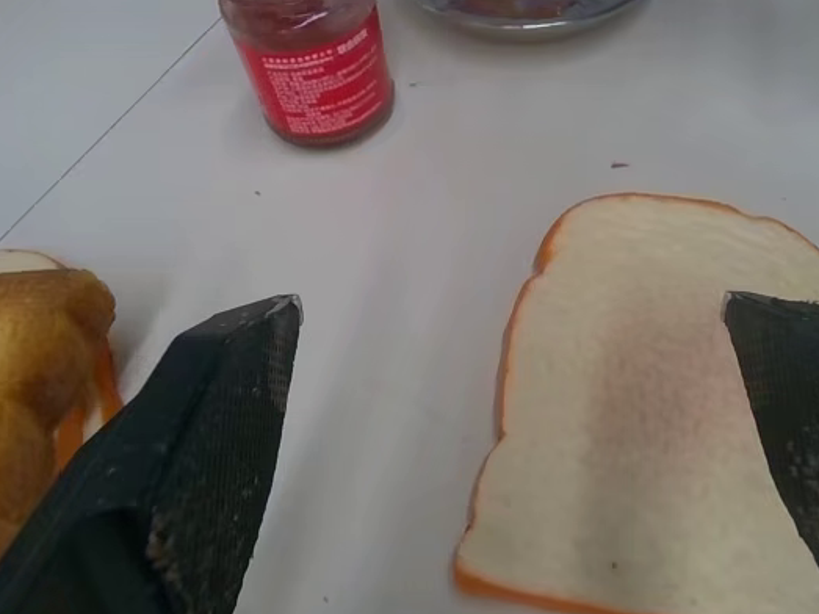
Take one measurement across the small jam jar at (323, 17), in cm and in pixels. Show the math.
True size ≈ 5.3 cm
Opposite edges: (237, 46), (375, 0)
Size in pixels = sqrt((375 - 237)^2 + (46 - 0)^2) = 145 px
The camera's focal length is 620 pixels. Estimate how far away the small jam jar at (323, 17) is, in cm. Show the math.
Depth = focal length * true size / size in pixels = 620 * 5.3 / 145 = 22.7 cm
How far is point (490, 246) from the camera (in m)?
0.222
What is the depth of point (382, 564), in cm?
16.2
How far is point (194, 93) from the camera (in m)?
0.288
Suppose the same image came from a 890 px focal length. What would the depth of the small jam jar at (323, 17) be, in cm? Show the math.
Depth = focal length * true size / size in pixels = 890 * 5.3 / 145 = 32.5 cm
